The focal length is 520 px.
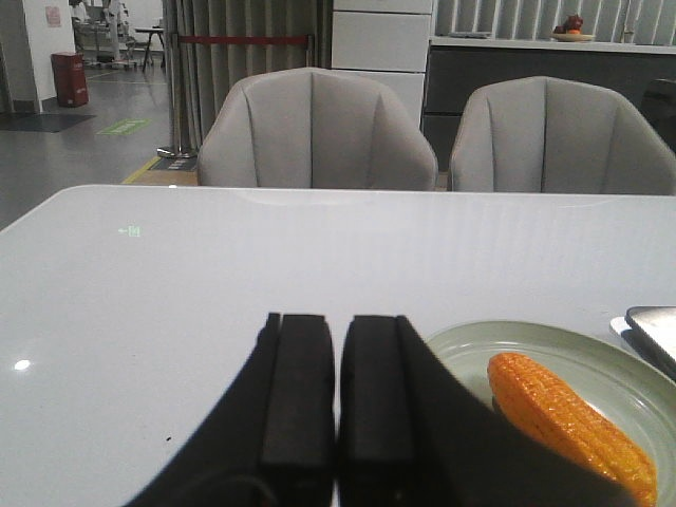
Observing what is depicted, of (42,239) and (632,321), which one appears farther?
(42,239)

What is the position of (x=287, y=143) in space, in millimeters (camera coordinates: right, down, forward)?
(-108, -183, 1095)

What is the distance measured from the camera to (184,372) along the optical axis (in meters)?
0.415

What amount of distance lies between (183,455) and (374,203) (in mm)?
768

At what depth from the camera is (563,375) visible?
0.412m

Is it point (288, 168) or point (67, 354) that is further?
point (288, 168)

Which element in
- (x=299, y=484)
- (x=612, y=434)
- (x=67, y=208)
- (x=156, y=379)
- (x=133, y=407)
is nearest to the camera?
(x=299, y=484)

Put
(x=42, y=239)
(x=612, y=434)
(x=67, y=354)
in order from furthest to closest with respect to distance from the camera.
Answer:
(x=42, y=239), (x=67, y=354), (x=612, y=434)

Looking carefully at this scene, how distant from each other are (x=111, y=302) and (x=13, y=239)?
9.18 inches

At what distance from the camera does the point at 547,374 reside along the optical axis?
1.150ft

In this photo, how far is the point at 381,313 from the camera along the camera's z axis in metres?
0.510

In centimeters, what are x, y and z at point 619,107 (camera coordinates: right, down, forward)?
(60.0, -26.2, 111.6)

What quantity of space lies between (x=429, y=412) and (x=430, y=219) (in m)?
0.699

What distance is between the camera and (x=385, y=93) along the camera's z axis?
1.112m

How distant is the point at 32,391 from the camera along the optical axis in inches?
15.34

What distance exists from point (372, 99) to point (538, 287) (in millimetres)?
650

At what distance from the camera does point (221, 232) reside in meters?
0.692

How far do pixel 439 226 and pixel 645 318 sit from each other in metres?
0.331

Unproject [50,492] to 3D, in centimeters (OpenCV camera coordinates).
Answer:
(-17.0, 15.5, 30.7)

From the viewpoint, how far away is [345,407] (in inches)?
3.45

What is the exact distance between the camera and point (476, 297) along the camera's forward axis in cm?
54.4

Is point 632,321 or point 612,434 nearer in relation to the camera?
point 612,434

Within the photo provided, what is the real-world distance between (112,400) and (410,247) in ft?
1.299
